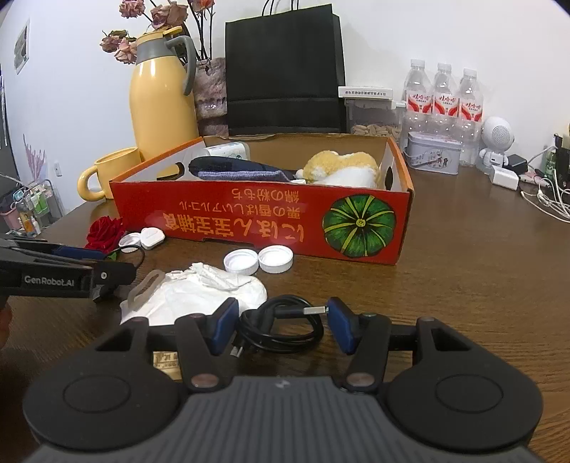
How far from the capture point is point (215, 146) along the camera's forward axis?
377 mm

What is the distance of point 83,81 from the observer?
750 millimetres

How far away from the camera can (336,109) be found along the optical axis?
468 mm

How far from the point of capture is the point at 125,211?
0.284m

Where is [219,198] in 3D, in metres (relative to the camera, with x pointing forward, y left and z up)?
(0.231, 0.057, 0.036)

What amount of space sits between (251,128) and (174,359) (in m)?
0.526

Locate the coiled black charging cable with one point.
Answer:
[281, 334]

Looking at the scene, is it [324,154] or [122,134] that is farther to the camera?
[122,134]

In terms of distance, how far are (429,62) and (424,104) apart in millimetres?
121

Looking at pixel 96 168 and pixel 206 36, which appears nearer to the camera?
pixel 96 168

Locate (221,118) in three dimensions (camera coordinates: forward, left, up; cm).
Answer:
(57.4, 14.8, 28.5)

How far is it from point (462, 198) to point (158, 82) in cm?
56.9

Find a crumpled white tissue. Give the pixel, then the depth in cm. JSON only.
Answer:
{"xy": [199, 292], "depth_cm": 19.2}

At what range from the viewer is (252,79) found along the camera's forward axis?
49.8 centimetres

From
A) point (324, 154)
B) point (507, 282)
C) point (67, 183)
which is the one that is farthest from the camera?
point (67, 183)

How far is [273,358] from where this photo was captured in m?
0.152

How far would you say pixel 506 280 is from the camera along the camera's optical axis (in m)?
0.185

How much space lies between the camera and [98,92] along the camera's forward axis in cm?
75.9

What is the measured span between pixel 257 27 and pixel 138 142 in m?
0.352
